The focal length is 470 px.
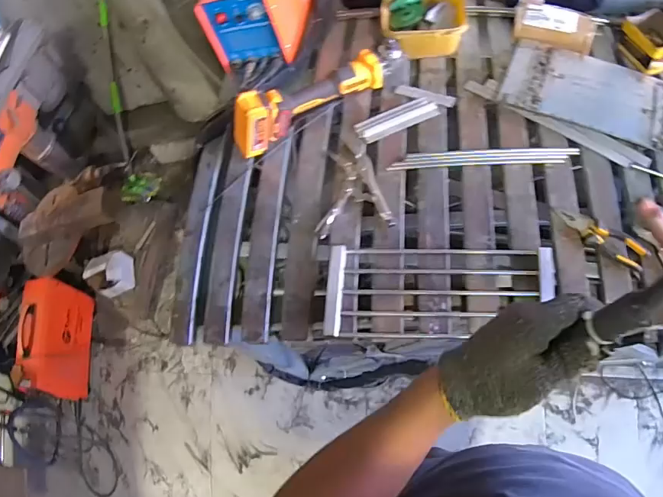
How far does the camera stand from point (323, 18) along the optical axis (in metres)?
1.04

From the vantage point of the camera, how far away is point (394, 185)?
83.6 cm

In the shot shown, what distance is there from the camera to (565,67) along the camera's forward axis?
82.3cm

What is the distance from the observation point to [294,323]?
777 millimetres

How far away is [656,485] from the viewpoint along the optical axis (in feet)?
3.80

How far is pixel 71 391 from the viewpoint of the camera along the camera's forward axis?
1799 mm

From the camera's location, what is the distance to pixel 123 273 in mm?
1777

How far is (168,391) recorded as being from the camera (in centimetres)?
175.7

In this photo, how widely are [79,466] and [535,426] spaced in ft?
6.42

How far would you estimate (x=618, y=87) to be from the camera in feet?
2.58

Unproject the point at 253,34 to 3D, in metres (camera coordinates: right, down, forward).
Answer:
(-0.190, -0.444, 0.915)

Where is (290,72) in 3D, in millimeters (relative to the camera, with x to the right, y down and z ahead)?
(-106, -378, 974)

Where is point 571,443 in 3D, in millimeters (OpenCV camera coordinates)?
(773, 655, 1318)

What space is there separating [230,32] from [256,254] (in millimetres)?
479
